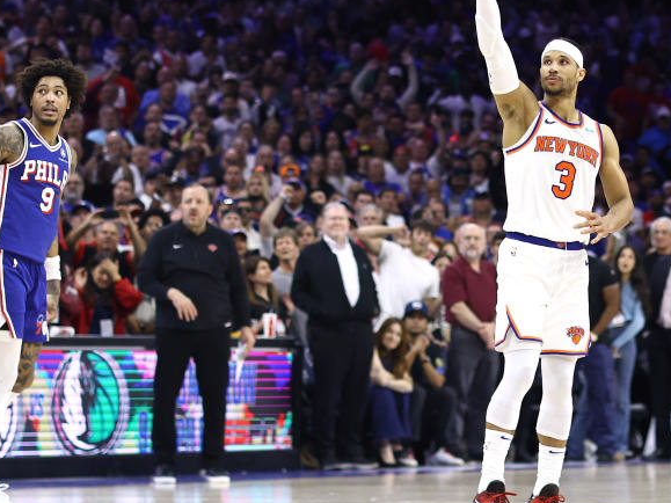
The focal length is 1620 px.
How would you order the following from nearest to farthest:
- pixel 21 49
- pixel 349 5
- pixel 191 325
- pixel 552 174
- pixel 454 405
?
pixel 552 174
pixel 191 325
pixel 454 405
pixel 21 49
pixel 349 5

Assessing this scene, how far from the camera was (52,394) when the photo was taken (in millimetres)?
13563

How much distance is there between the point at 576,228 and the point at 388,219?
9.46m

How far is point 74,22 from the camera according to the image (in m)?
21.1

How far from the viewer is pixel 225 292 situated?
13.4 m

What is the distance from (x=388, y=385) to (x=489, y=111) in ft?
28.1

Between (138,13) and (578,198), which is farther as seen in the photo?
(138,13)

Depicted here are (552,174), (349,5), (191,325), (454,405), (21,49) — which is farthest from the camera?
(349,5)

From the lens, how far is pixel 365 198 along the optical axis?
1696 centimetres

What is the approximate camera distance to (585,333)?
8.48 meters

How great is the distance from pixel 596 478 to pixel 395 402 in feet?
9.05

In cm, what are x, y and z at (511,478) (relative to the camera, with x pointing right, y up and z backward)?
(144, -185, -1324)

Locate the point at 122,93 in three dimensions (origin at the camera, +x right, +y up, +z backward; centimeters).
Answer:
(-252, 187, -1912)

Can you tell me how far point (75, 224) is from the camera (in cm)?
1501

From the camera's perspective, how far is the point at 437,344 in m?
16.6

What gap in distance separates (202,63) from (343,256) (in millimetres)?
6802

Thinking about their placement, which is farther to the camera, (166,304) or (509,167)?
(166,304)

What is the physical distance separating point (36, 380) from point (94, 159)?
3.89 metres

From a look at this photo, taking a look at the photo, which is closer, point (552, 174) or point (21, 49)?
point (552, 174)

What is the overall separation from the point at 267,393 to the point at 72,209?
2.70 meters

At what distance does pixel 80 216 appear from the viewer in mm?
15068

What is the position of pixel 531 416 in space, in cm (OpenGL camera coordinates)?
(201, -169, -1661)

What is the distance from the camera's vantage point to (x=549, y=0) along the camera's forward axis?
89.8 ft
